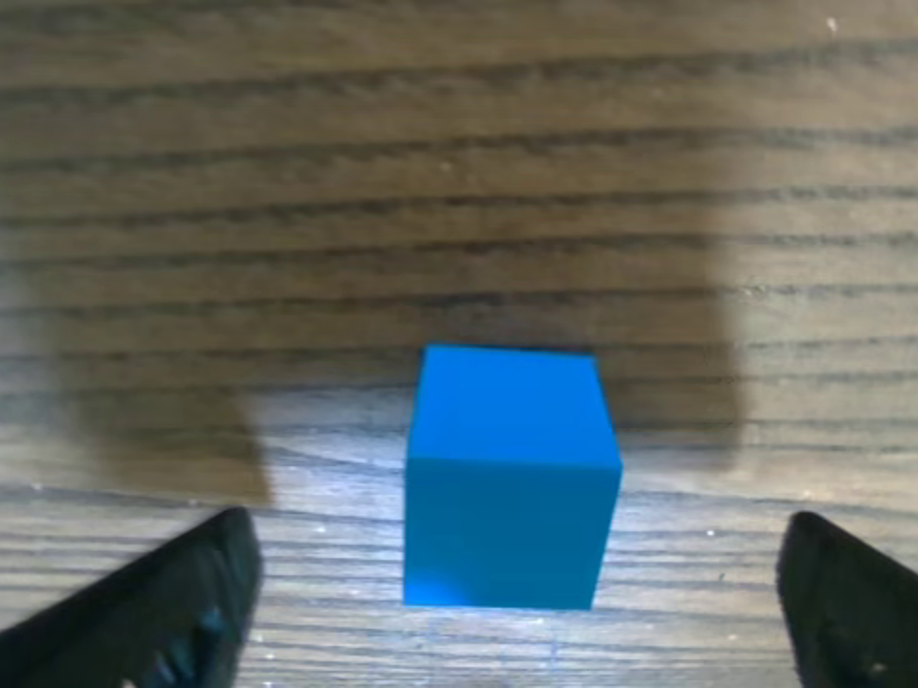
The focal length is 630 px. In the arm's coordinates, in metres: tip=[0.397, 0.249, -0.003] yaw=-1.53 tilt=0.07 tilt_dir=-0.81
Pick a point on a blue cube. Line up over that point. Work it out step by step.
Blue cube: pixel (511, 476)
Going straight down, the gripper lands at: (519, 542)
Gap right in the picture ≈ -0.002 m
Gap up in the picture ≈ 0.023 m
Picture right, in the arm's axes = (cos(yaw), sin(yaw)) = (cos(-1.53), sin(-1.53)) = (0.041, -0.999)
Picture up, in the arm's axes = (-sin(yaw), cos(yaw)) = (0.999, 0.041)
Move = gap right × picture right + gap up × picture up = -0.002 × (0.041, -0.999) + 0.023 × (0.999, 0.041) = (0.023, 0.003) m
New position = tip + move = (0.397, 0.249) + (0.023, 0.003) = (0.420, 0.252) m
Length of the move = √(0.023² + 0.003²) = 0.023 m
Already lined up (within 0.02 m)? 0.023 ≥ 0.02, so no
